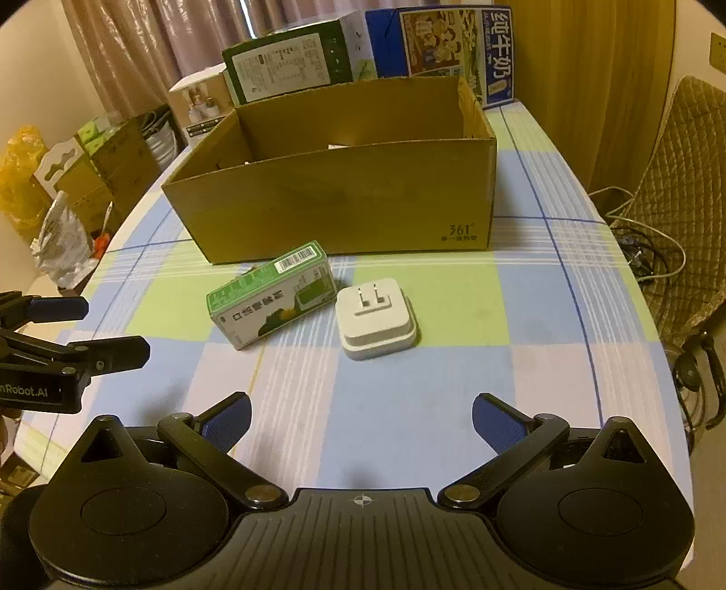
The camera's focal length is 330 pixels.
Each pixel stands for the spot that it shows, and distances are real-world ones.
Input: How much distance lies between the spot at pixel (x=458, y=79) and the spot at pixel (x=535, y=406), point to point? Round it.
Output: About 40 cm apart.
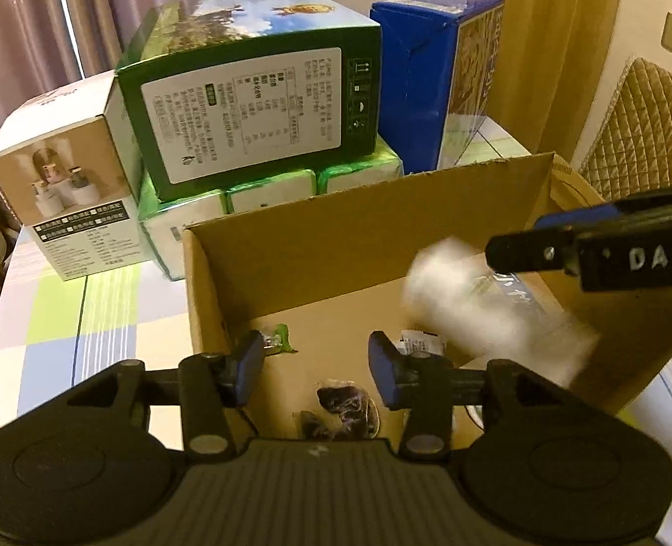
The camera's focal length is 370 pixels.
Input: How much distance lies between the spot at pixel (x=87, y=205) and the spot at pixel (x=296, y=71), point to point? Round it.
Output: About 23 cm apart.
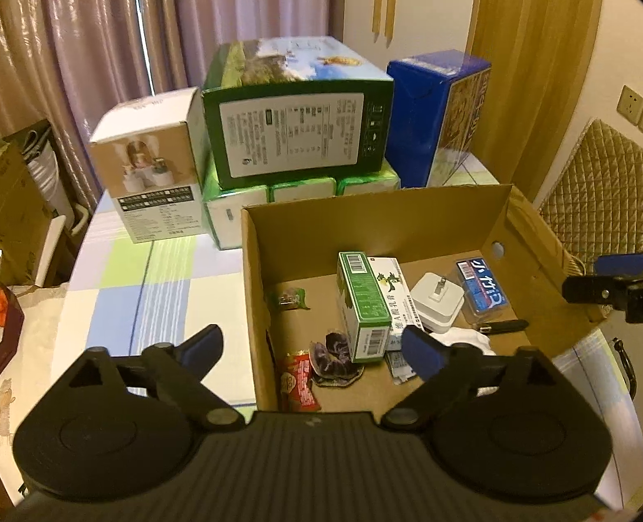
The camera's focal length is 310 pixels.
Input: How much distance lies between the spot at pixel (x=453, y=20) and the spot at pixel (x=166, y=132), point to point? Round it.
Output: About 61 cm apart.
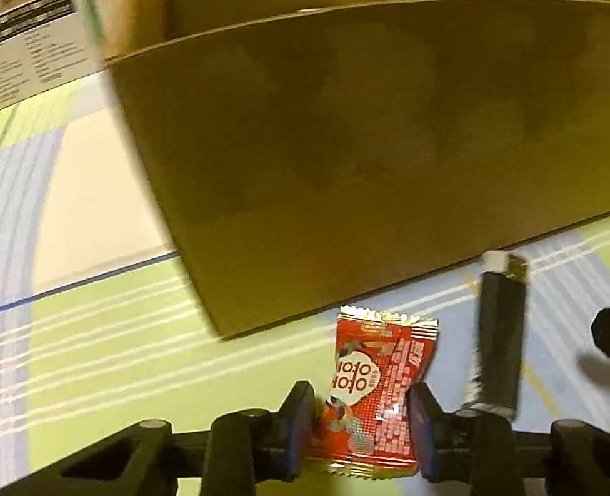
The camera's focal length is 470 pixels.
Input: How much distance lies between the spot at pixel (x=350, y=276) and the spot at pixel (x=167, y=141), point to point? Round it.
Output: About 10 cm apart.
